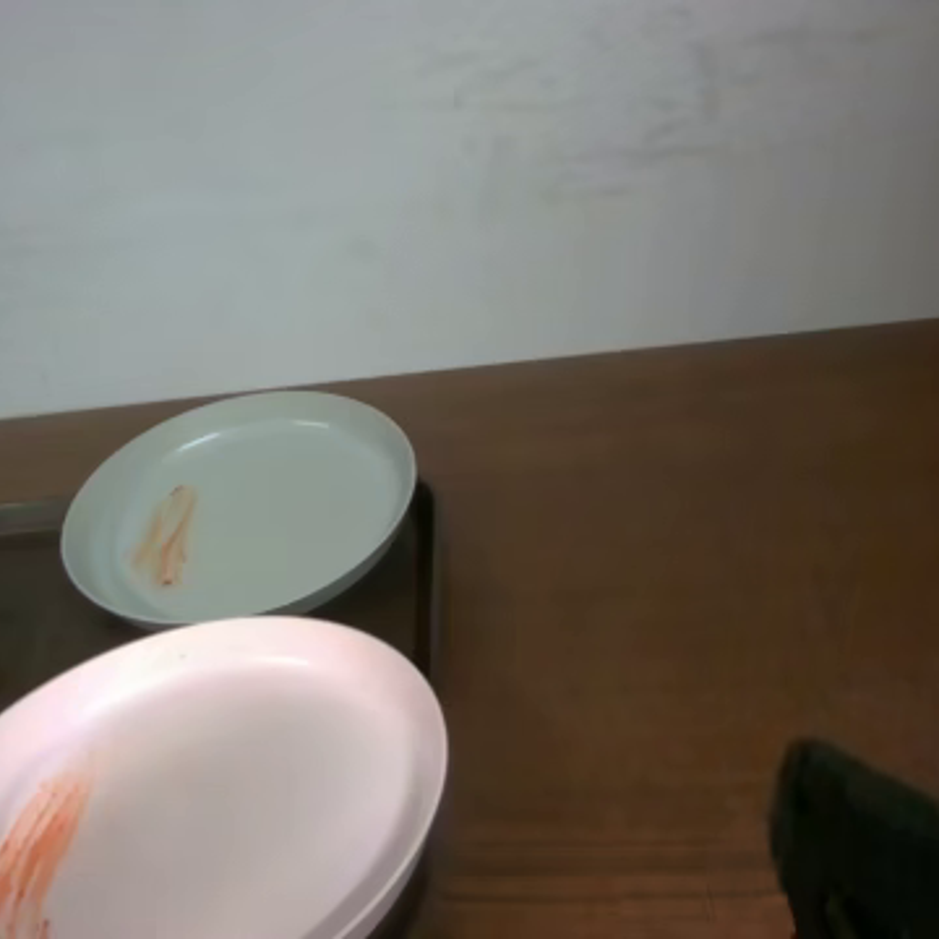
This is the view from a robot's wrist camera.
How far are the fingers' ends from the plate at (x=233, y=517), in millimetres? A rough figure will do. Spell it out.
three hundred sixty-seven millimetres
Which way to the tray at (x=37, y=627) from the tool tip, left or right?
left
